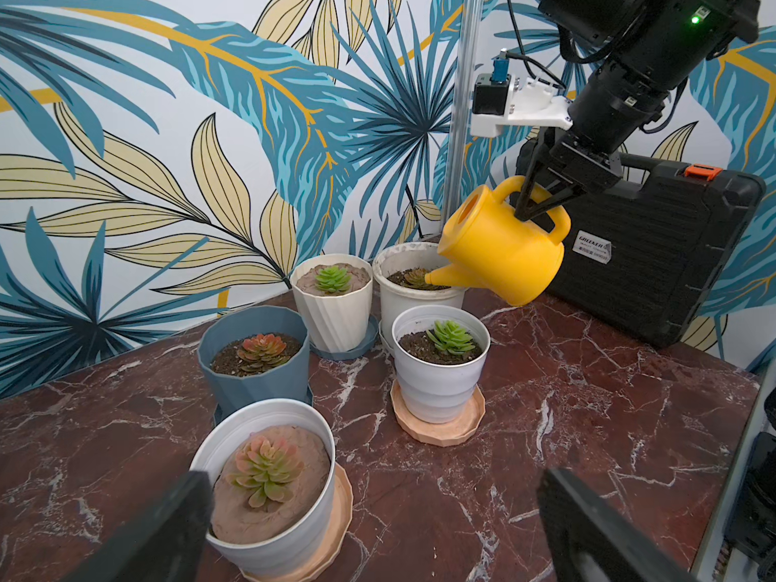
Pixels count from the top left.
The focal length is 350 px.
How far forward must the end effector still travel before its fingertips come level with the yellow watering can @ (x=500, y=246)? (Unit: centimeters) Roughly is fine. 31 centimeters
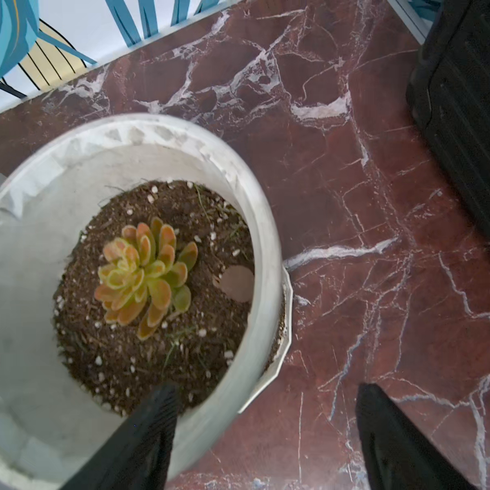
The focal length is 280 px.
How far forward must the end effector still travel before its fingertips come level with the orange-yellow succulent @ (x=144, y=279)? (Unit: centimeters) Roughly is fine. 7 centimeters
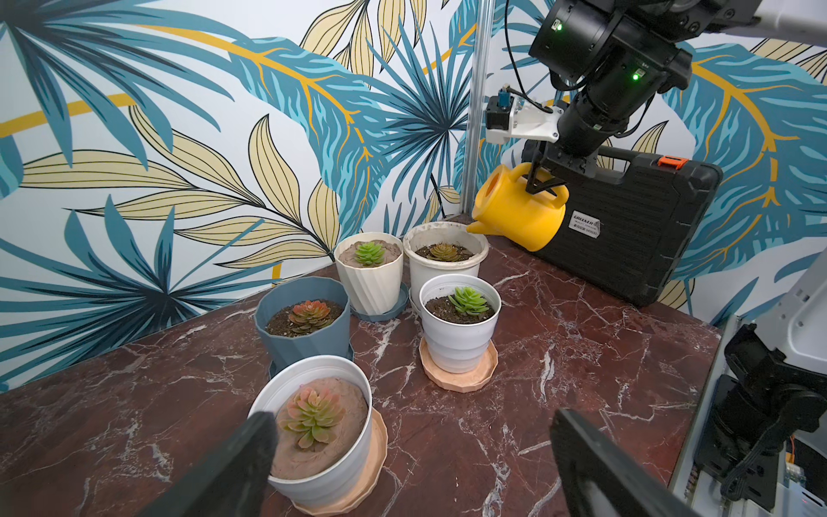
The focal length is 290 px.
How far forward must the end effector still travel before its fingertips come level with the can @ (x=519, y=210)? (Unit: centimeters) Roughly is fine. 37 centimeters
